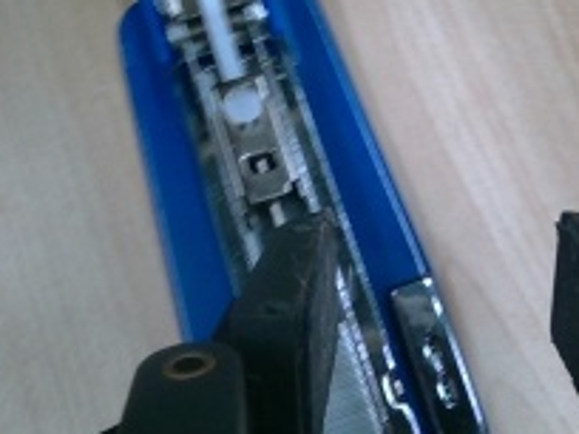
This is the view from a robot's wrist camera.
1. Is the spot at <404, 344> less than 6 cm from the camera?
no
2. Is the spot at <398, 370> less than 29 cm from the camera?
yes
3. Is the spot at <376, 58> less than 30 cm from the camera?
yes
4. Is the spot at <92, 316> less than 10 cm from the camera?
no
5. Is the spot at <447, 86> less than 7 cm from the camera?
no
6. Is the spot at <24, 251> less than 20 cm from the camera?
yes
